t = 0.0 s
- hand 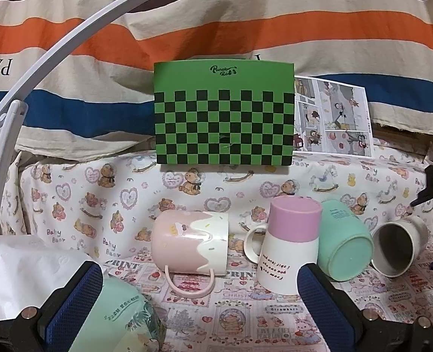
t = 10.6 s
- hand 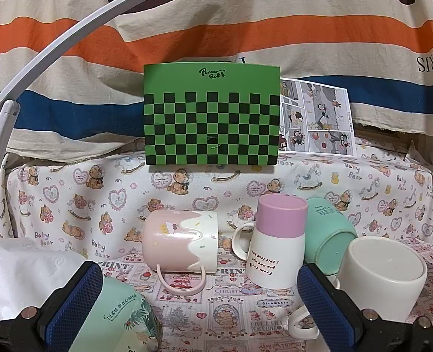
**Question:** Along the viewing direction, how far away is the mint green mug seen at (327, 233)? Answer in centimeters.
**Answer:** around 26.2cm

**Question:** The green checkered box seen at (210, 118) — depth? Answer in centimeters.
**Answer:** around 28.1cm

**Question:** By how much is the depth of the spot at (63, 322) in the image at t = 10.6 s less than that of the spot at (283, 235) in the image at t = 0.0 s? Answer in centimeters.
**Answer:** 18.2cm

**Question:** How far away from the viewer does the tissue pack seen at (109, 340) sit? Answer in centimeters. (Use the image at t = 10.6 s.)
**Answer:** around 12.5cm

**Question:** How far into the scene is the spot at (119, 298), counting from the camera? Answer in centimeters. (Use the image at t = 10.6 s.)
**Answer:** around 16.1cm

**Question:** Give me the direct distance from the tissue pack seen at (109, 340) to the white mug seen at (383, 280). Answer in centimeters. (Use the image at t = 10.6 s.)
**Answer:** around 19.5cm

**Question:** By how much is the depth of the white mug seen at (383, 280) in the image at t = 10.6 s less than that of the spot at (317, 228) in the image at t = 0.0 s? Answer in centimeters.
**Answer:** 13.6cm

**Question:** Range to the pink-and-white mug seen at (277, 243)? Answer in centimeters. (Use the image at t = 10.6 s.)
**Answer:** around 25.3cm

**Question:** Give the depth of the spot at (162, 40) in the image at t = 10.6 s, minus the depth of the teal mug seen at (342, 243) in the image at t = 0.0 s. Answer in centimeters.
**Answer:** 7.5cm

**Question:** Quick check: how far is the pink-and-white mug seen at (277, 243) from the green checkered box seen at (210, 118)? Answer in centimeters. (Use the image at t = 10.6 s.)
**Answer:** around 16.8cm

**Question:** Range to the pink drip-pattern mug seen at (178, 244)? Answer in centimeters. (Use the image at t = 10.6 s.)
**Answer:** around 25.8cm

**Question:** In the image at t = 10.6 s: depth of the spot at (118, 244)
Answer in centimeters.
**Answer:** around 31.3cm

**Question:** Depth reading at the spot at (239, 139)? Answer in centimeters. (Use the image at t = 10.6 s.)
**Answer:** around 29.0cm

